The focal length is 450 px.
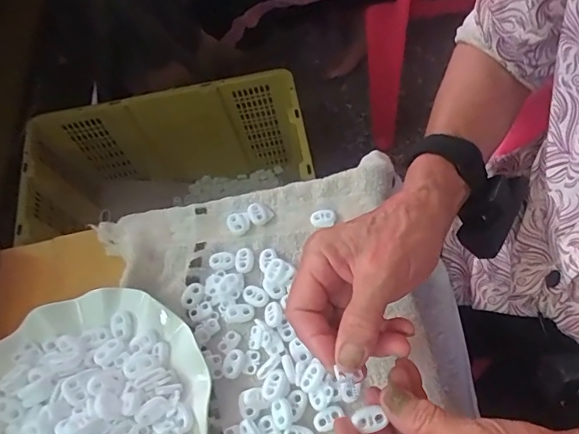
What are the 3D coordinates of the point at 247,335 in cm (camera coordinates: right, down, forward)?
(-3.2, 9.6, 36.0)

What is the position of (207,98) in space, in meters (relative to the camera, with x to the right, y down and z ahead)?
(-0.145, -0.216, 0.895)

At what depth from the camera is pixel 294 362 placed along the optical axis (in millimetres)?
335

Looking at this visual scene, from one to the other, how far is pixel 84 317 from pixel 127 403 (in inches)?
3.53

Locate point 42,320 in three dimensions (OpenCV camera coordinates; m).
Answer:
(-0.189, 0.082, 0.373)

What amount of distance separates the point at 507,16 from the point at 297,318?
280 mm

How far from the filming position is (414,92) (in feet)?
3.70

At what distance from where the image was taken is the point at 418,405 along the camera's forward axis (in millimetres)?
248

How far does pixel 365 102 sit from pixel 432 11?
1.078ft

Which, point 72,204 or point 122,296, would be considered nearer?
point 122,296

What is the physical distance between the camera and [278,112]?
947mm

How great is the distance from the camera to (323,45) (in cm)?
124.4

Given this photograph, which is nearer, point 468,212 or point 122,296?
point 468,212

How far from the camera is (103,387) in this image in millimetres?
327

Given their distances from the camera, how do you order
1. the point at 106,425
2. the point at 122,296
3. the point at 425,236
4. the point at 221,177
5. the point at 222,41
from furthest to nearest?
the point at 221,177 > the point at 222,41 > the point at 122,296 > the point at 106,425 > the point at 425,236

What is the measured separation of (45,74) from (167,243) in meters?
1.16

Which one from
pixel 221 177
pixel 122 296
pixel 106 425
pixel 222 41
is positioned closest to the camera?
pixel 106 425

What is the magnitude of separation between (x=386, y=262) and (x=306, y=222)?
0.16 metres

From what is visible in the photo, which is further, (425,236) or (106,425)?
(106,425)

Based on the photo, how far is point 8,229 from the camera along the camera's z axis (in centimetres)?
101.5

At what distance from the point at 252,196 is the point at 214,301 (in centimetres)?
10.5

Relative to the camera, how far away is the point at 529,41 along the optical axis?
34.0 cm

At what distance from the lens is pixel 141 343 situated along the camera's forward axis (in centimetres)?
35.1
